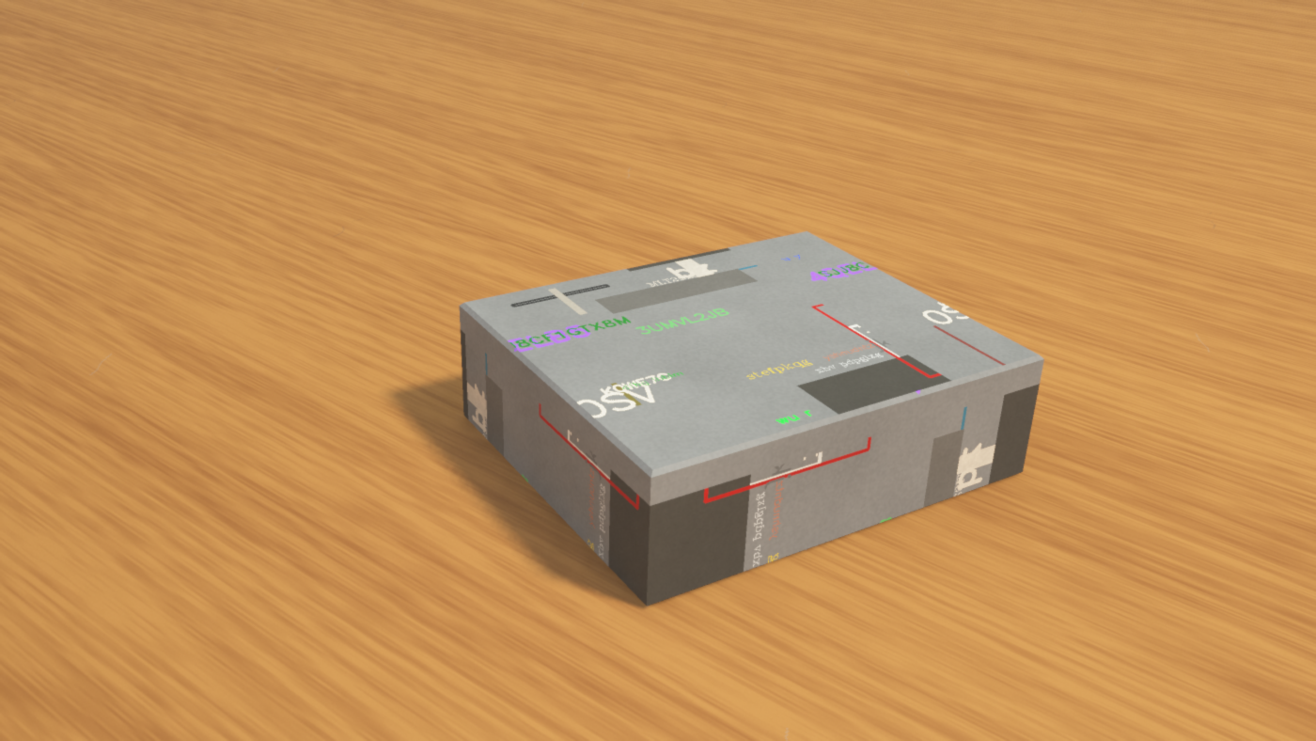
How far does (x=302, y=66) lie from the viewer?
52.3 centimetres

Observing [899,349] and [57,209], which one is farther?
[57,209]

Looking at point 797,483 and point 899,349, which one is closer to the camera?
point 797,483

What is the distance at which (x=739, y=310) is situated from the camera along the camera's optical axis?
26.0cm

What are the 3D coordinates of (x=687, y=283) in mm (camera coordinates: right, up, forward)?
(6, 18, 272)

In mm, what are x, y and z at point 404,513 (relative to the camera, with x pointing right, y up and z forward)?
(-47, -27, 240)

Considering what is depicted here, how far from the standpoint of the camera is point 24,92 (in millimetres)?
477

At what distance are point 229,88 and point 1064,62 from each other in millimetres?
355

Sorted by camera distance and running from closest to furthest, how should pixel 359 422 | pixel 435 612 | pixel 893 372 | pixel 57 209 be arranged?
pixel 435 612, pixel 893 372, pixel 359 422, pixel 57 209

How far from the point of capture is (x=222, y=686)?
0.196m

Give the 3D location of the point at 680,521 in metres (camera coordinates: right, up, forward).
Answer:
(0.004, -0.025, 0.212)

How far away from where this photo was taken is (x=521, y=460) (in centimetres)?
25.0

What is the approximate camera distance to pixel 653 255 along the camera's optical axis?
0.356 metres

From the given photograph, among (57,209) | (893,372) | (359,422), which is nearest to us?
(893,372)

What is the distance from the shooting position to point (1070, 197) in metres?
0.410

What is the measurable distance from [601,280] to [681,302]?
0.064 ft

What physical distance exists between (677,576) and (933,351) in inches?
2.73

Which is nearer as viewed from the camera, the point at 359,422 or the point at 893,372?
the point at 893,372

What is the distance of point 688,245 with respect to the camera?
0.363m

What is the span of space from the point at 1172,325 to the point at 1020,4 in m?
0.409

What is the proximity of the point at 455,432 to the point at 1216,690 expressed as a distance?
150 mm

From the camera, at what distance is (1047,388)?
293mm

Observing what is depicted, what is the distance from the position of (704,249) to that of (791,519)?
0.148 m
